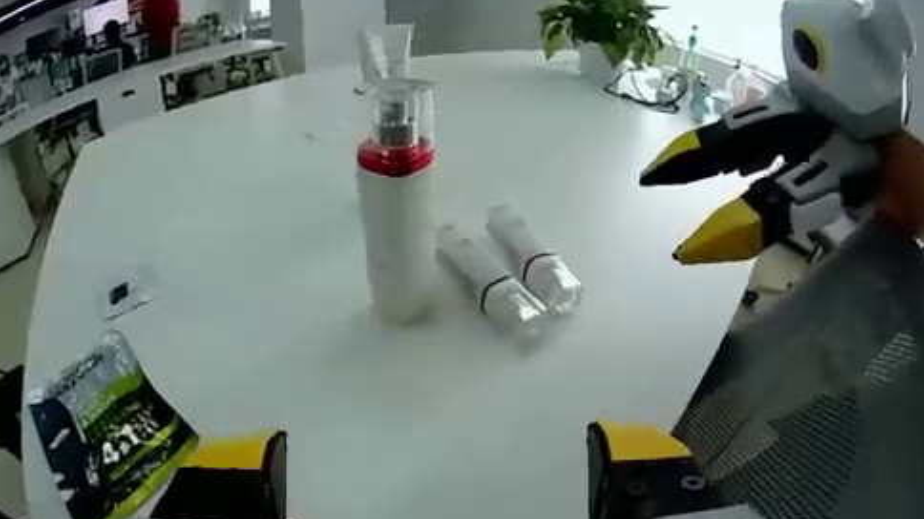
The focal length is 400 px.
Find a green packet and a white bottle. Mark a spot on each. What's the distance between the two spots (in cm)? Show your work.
Green packet: pixel (113, 437), depth: about 18.2 cm
White bottle: pixel (398, 151), depth: about 21.9 cm
Offset across the image: about 26.2 cm
Depth offset = 21.9 - 18.2 = 3.7 cm
Total distance = sqrt(offset across the image^2 + depth offset^2) = sqrt(26.2^2 + 3.7^2) = 26.5 cm
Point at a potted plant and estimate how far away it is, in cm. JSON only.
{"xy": [600, 14], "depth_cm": 90.5}
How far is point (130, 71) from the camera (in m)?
2.135
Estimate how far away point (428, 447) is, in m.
0.208
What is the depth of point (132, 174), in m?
0.523
